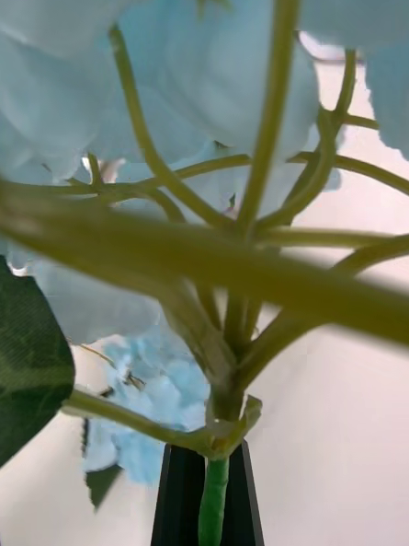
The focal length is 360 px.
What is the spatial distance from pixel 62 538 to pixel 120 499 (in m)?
0.10

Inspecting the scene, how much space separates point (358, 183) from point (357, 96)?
0.10 m

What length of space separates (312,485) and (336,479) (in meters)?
0.02

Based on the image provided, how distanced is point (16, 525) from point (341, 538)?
422 mm

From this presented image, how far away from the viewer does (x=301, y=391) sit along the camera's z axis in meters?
0.31

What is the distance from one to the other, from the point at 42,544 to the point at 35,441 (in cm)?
12.0

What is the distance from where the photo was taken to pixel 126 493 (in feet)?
1.25

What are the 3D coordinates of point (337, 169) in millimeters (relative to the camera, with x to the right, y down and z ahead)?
(131, -102, 355)

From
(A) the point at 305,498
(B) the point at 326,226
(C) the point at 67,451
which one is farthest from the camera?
(C) the point at 67,451

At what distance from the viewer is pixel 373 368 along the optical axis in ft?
0.93

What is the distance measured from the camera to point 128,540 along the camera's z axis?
0.36 m

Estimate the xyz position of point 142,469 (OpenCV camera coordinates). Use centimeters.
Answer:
(-5.1, 16.1, 29.7)

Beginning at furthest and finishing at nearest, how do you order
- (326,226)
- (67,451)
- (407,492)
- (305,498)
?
(67,451) > (326,226) > (305,498) > (407,492)

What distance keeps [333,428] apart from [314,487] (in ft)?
0.15

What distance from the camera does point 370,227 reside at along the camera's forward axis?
0.32 m

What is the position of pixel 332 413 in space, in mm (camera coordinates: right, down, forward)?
(102, 113, 291)

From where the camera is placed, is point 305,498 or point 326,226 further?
point 326,226

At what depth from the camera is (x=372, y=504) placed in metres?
0.26

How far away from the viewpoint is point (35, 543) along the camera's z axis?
0.44 meters

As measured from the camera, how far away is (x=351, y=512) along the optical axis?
263mm

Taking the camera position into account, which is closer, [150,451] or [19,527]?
[150,451]

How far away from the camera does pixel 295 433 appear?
11.91 inches

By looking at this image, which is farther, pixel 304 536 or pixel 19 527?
pixel 19 527
